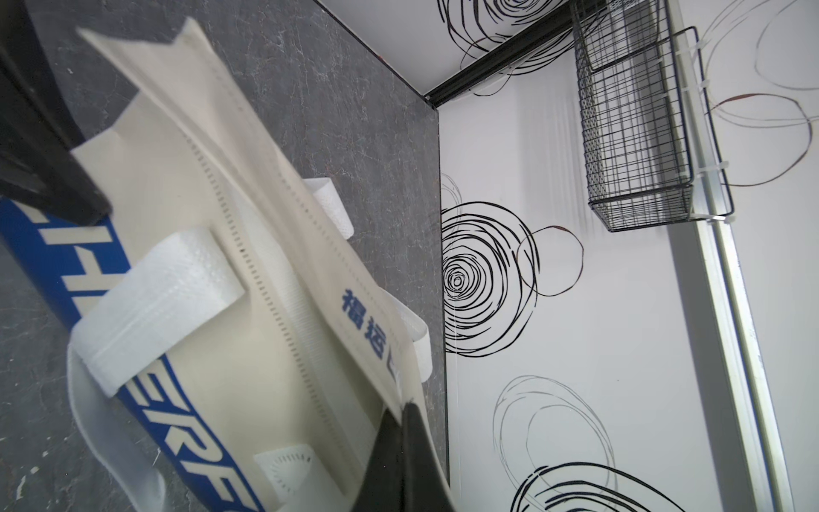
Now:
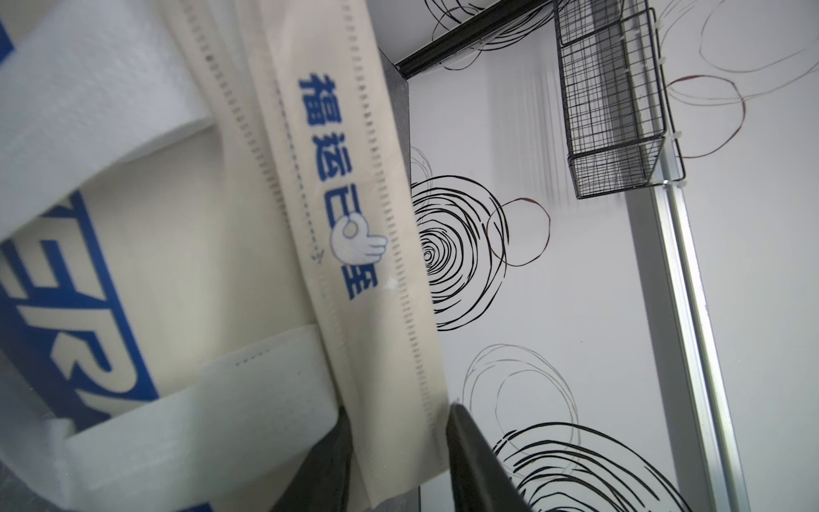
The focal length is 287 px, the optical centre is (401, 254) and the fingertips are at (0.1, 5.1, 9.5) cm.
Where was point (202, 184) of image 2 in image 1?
[234, 336]
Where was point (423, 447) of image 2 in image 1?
out of view
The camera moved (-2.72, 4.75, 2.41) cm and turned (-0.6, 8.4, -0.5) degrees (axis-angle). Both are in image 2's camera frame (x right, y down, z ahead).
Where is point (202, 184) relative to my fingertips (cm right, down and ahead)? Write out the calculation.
In image 1: (234, 336)
Lens distortion: small, but non-square pixels can throw off triangulation
Depth by eye ≈ 7.8 cm
Right of the camera = (x - centre x) · depth / focal length = (202 - 401) · 7.8 / 287 = -5.4 cm
Down from the camera = (y - centre y) · depth / focal length = (184 - 254) · 7.8 / 287 = -1.9 cm
Offset = (right, down, depth) - fingertips = (-5.4, -1.9, 7.8) - (0.1, 5.1, 9.5) = (-5.5, -7.0, -1.7) cm
If I closed now, would that point be between the fingertips? no
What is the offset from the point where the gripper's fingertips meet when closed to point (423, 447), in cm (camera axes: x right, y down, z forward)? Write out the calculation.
In image 1: out of view, so can't triangulate
Depth by eye ≈ 9.9 cm
Right of the camera ≈ 0.8 cm
Down from the camera ≈ 6.2 cm
Offset = (right, down, depth) - fingertips = (0.8, 6.2, 9.9) - (0.1, 5.1, 9.5) = (0.7, 1.1, 0.4) cm
If I closed now, would that point be between the fingertips? maybe
